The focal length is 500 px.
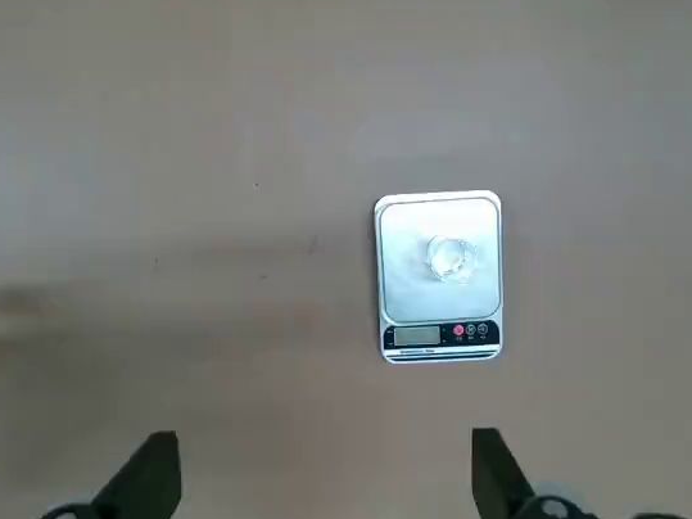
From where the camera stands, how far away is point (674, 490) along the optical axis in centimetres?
62.5

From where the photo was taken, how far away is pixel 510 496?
10.5 centimetres

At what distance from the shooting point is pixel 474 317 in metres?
0.58

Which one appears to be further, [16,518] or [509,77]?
[16,518]

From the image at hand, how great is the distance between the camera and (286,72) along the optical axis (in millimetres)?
575

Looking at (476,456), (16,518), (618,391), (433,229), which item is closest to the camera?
(476,456)

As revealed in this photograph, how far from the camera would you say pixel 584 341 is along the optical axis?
1.984ft

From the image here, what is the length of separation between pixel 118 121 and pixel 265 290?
26.4 centimetres

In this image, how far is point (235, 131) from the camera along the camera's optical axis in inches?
23.07

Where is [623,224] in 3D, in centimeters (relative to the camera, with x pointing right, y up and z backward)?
(33.2, 4.2, -58.4)

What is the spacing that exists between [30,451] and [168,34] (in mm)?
554

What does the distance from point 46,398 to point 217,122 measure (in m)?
0.41

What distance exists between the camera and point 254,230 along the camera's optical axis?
602 mm

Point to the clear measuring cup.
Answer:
(452, 257)

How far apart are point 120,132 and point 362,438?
18.79 inches

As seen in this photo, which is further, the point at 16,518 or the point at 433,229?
the point at 16,518

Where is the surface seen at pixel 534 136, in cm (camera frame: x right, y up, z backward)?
(22.1, 14.4, -57.5)

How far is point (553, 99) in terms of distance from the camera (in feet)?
1.86
